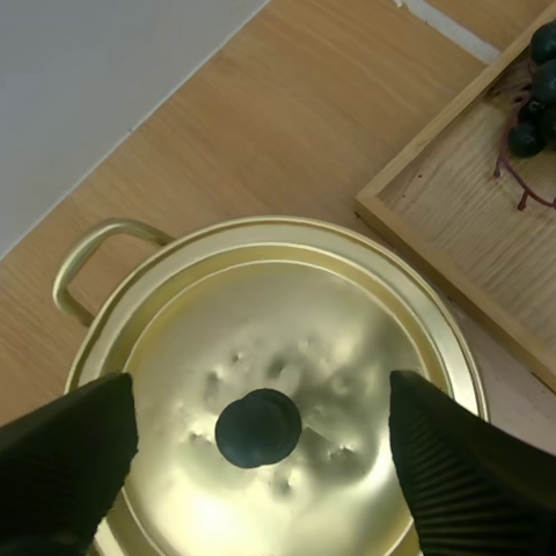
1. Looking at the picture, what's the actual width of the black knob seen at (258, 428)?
3.5 cm
